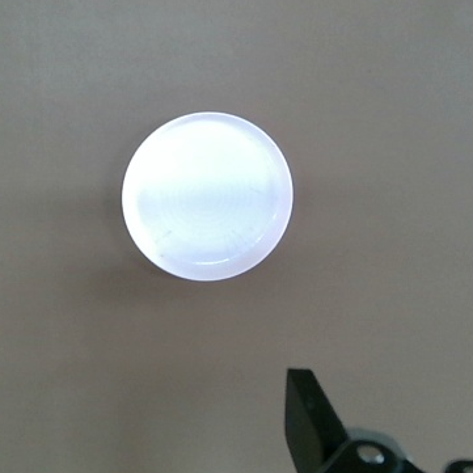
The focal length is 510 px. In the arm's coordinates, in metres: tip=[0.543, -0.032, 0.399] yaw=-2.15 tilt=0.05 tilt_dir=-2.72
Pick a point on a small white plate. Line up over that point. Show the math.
Small white plate: at (207, 193)
Where the gripper would land: (144, 198)
Offset right in the image: about 0.069 m
Offset up in the image: about 0.004 m
Image right, in the arm's axes = (cos(yaw), sin(yaw)) = (cos(-2.15), sin(-2.15)) = (-0.547, -0.837)
Image up, in the arm's axes = (-sin(yaw), cos(yaw)) = (0.837, -0.547)
Move = offset right * image right + offset up * image up = 0.069 * (-0.547, -0.837) + 0.004 * (0.837, -0.547) = (-0.034, -0.060) m
New position = tip + move = (0.543, -0.032) + (-0.034, -0.060) = (0.509, -0.092) m
Length of the move = sqrt((-0.034)^2 + (-0.060)^2) = 0.069 m
Lined up before moving (within 0.02 m)? 0.069 >= 0.02, so no
